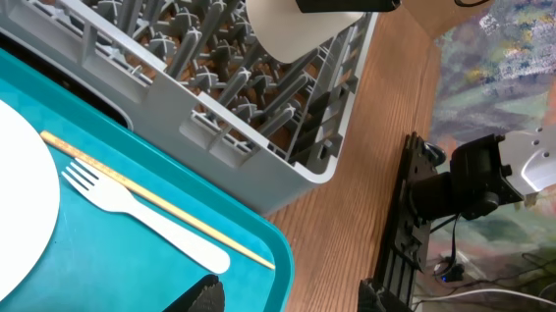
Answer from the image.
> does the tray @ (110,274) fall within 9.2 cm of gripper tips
no
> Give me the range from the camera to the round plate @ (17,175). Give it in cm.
23.2 cm
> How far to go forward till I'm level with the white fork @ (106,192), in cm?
16.3 cm
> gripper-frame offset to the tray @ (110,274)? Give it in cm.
14.5 cm left; 11.0 cm down; 12.3 cm forward
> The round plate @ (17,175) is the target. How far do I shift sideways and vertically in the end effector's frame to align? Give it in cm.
20.1 cm left; 2.8 cm down
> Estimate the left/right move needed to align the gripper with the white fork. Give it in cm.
15.5 cm left
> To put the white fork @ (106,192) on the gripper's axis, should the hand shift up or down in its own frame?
down
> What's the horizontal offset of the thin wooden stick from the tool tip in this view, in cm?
19.6 cm left
